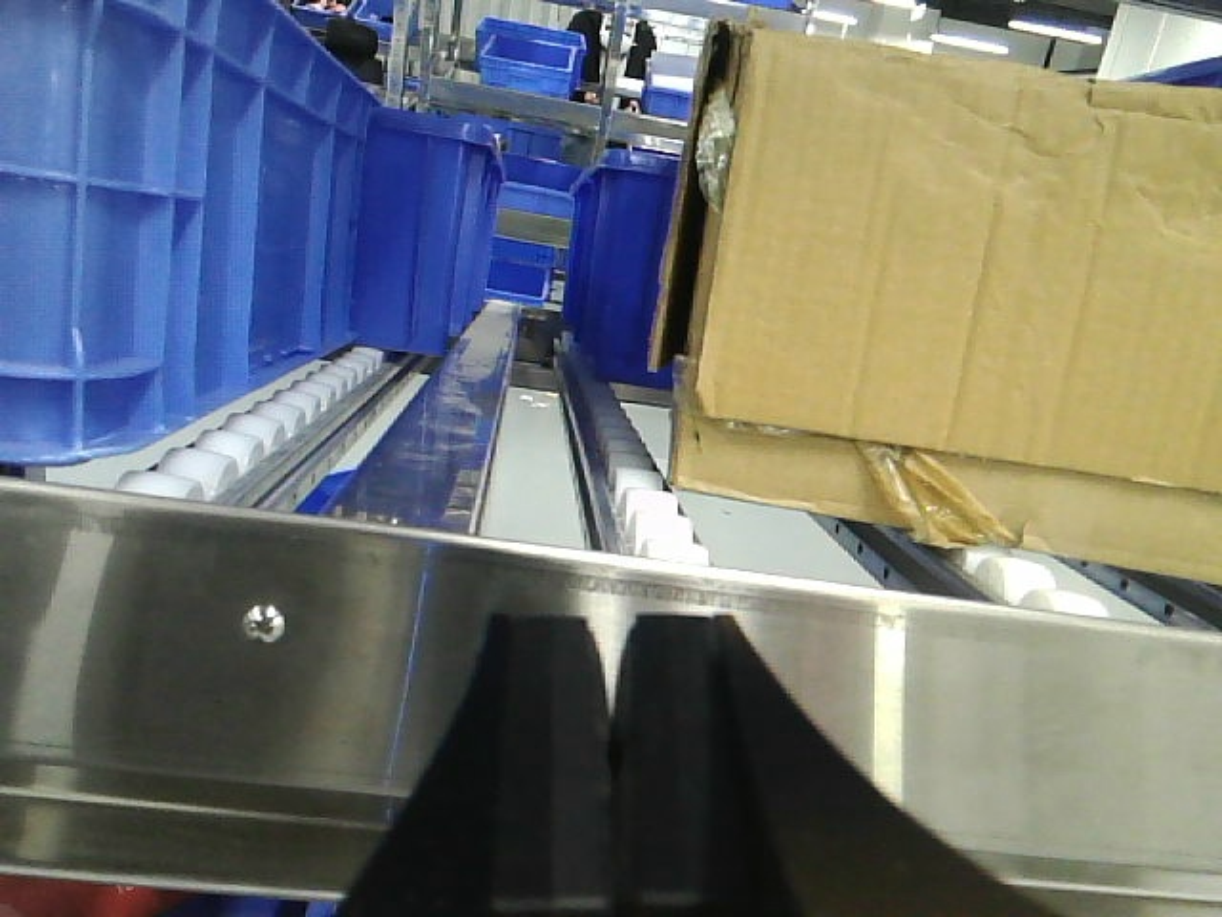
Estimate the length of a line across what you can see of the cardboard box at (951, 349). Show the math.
Actual size ≈ 20.0 cm
Endpoints: (925, 539), (992, 62)
Size in pixels = √((992 - 925)² + (539 - 62)²) = 482 px
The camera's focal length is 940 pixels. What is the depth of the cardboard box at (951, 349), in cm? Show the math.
Distance from the camera = focal length × actual size / size in pixels = 940 × 20.0 / 482 = 39.0 cm
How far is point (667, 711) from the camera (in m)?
0.092
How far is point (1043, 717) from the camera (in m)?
0.251
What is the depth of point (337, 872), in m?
0.238
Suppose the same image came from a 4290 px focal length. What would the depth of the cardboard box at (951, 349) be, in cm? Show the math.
Distance from the camera = focal length × actual size / size in pixels = 4290 × 20.0 / 482 = 178.0 cm
